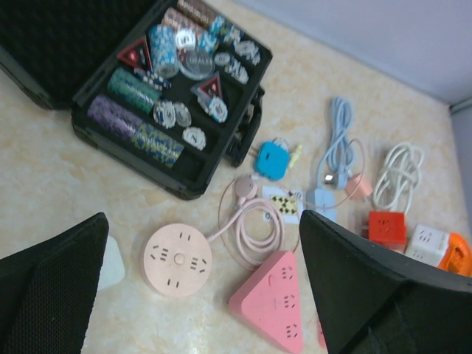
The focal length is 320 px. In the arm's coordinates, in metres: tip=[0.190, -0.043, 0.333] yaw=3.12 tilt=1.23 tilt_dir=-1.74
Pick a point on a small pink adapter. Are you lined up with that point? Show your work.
Small pink adapter: pixel (264, 302)
Where the gripper would land, going straight down: (114, 263)
Offset right in the image ≈ 0.208 m
Offset up in the image ≈ -0.051 m
Image right, in the arm's axes = (cos(yaw), sin(yaw)) = (cos(3.12), sin(3.12)) = (-1.000, 0.022)
Image up, in the arm's axes = (-sin(yaw), cos(yaw)) = (-0.022, -1.000)
Move = offset right × image right + offset up × image up = 0.208 × (-1.000, 0.022) + (-0.051) × (-0.022, -1.000) = (-0.207, 0.056) m
New position = tip + move = (0.190, -0.043) + (-0.207, 0.056) = (-0.017, 0.013) m
Length of the move = √((-0.207)² + 0.056²) = 0.214 m
Lined up (within 0.02 m)? 0.214 ≥ 0.02, so no
